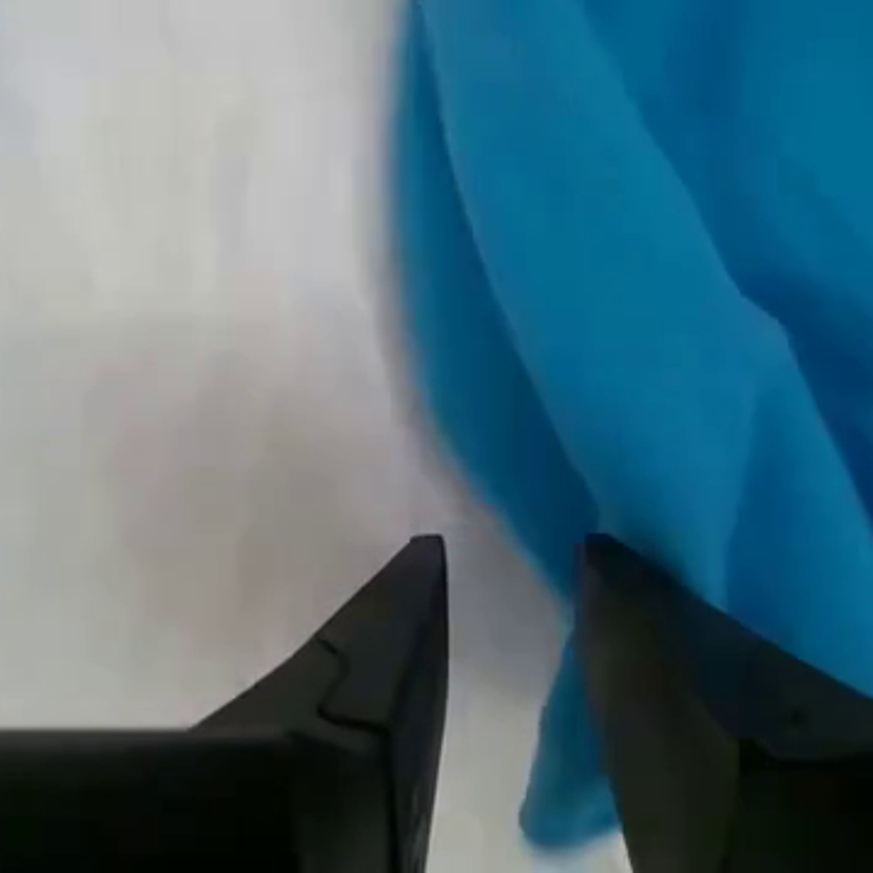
[INFO] gripper advance needed to reach the teal garment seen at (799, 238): 61 mm
[INFO] left or right from the jaws to the teal garment: Right
